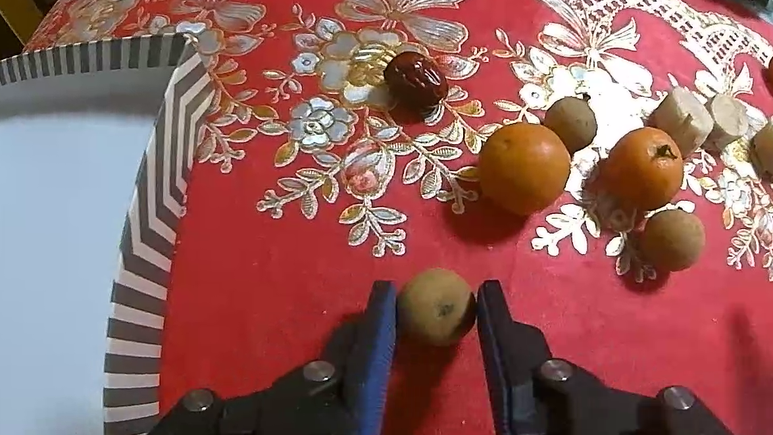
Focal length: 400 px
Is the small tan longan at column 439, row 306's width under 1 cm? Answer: No.
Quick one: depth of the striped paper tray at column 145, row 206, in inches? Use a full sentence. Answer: The depth of the striped paper tray at column 145, row 206 is 4.3 in.
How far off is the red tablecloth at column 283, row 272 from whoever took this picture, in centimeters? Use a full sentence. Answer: The camera is separated from the red tablecloth at column 283, row 272 by 13.8 cm.
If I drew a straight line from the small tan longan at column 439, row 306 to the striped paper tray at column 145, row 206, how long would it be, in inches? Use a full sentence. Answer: The estimated distance from the striped paper tray at column 145, row 206 to the small tan longan at column 439, row 306 is 4.0 in.
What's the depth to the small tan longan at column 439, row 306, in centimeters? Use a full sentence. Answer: The small tan longan at column 439, row 306 is at a depth of 11.3 cm.
